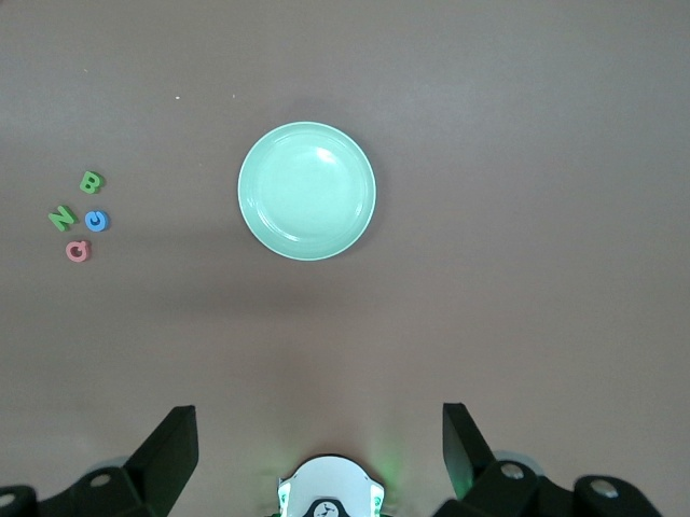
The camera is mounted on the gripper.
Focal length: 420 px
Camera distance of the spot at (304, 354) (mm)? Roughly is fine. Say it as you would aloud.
six hundred eighty-seven millimetres
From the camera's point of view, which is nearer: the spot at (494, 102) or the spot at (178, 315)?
the spot at (494, 102)
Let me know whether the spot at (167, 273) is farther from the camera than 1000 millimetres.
nope
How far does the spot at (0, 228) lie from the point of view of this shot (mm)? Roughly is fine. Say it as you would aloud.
six hundred forty-eight millimetres
